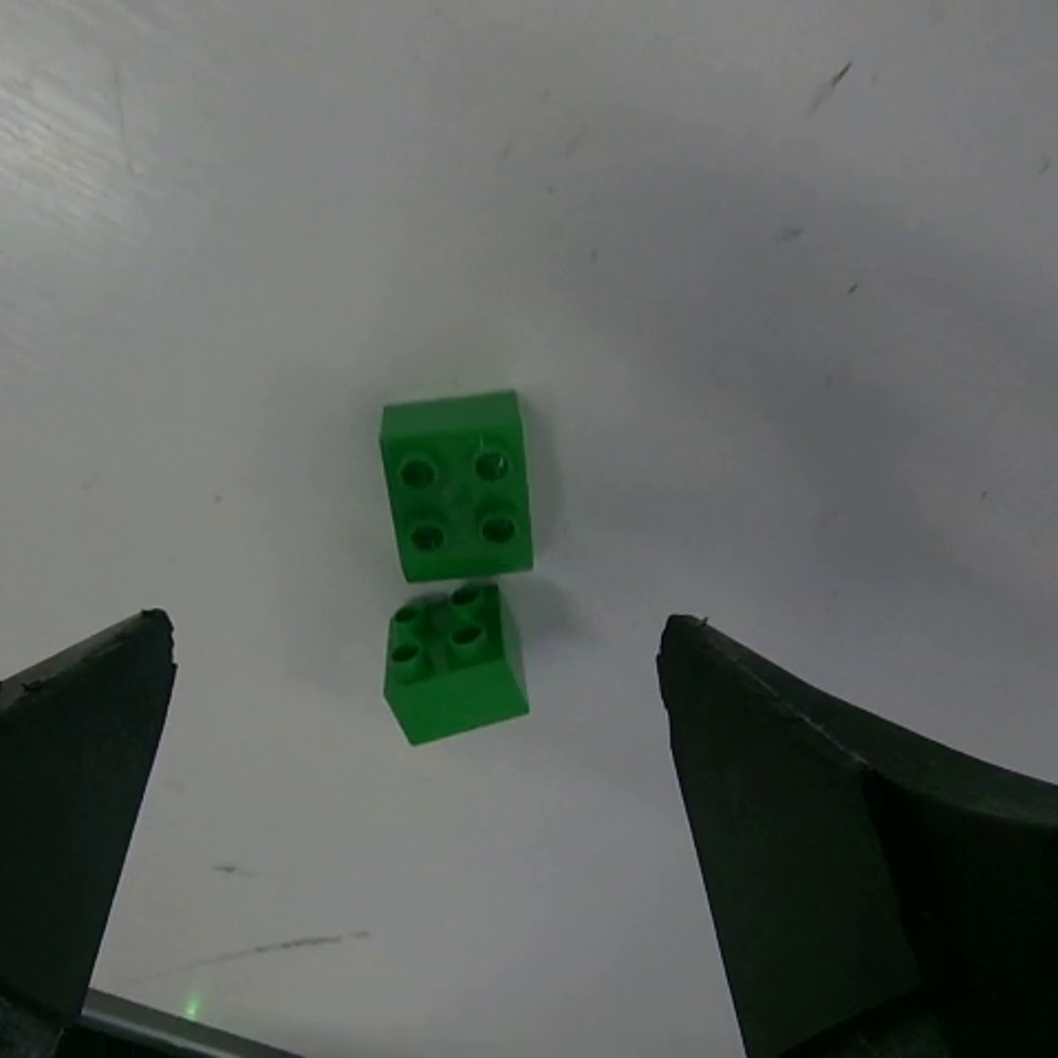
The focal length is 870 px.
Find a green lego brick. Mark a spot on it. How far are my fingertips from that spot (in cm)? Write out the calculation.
Where the fingertips would meet: pixel (411, 632), depth: about 14.9 cm
Green lego brick: pixel (452, 452), depth: about 19.1 cm
Forward = object depth - fingertip depth = 19.1 - 14.9 = 4.2 cm
Right of the fingertips: about 0.8 cm
Down from the fingertips: about -3.4 cm
Distance = sqrt(forward^2 + right^2 + down^2) = sqrt(4.2^2 + 0.8^2 + (-3.4)^2) = 5.5 cm
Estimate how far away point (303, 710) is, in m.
0.253
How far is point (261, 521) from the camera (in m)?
0.220
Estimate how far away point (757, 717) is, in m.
0.099
